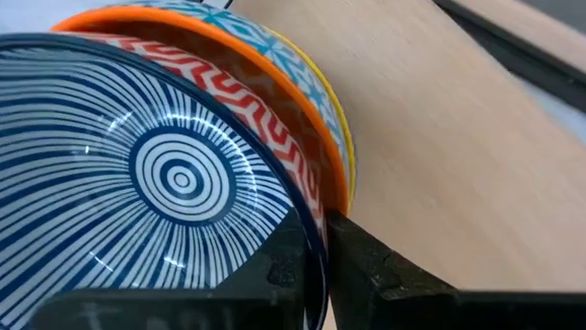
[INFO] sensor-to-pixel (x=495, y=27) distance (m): 0.26
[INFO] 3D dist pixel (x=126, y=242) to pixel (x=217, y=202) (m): 0.05
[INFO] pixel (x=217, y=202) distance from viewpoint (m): 0.13
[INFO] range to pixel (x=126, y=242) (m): 0.14
